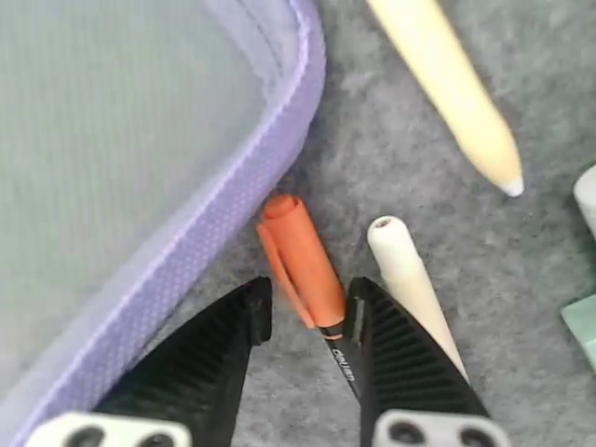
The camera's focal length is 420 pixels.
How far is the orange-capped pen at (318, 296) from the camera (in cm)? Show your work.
True size ~ 1.6 cm
Edge pixels: (293, 308), (341, 286)
Apparent size = sqrt((341 - 293)**2 + (308 - 286)**2) = 53 px
Depth = focal length * true size / apparent size = 420 * 1.6 / 53 = 12.7 cm
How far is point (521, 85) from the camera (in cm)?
9.8
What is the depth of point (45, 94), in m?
0.106
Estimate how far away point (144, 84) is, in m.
0.103
